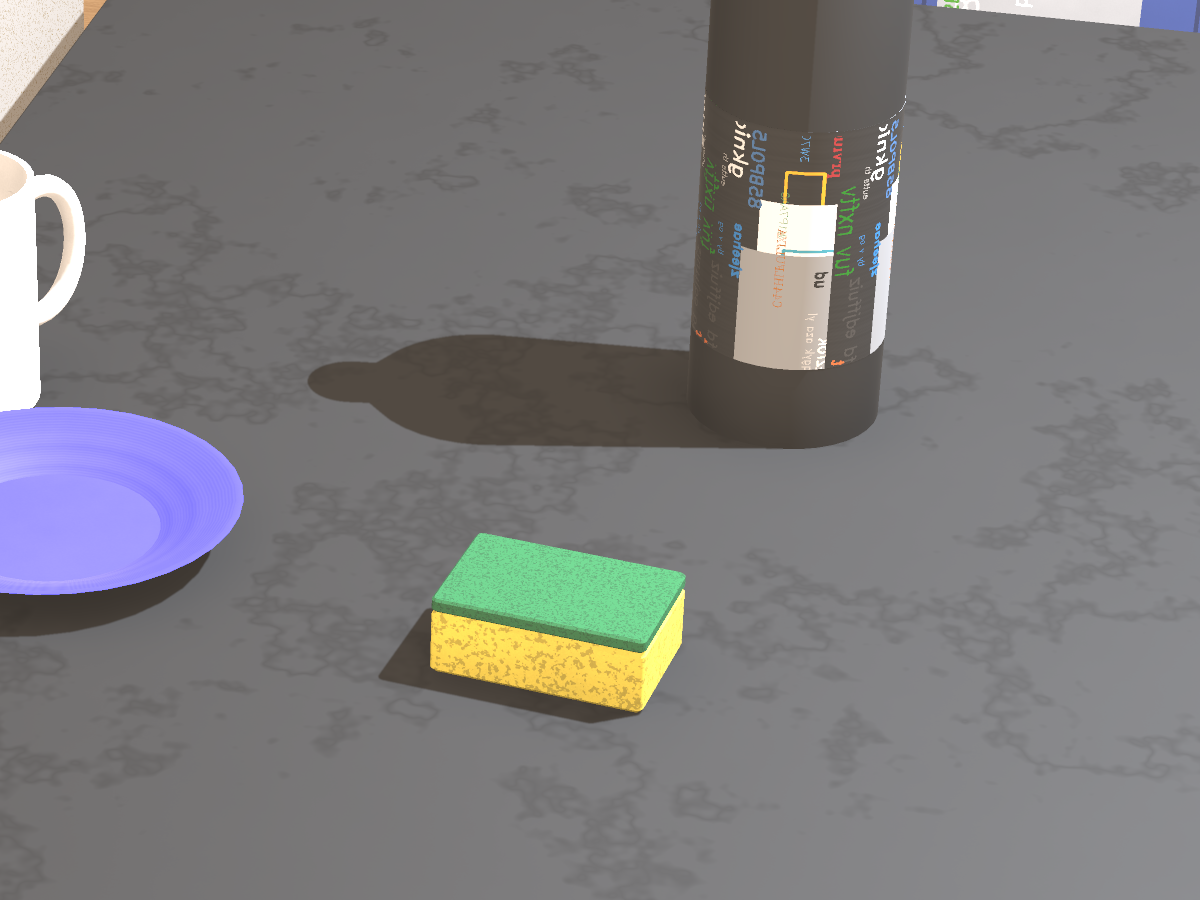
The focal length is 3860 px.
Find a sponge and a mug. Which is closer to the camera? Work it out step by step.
Sponge: pixel (557, 622), depth ~ 152.3 cm
Mug: pixel (22, 275), depth ~ 169.6 cm
Compare the depths: 152.3 < 169.6
Answer: sponge
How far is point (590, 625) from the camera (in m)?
1.52
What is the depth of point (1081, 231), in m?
1.94
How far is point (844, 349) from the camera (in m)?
1.71
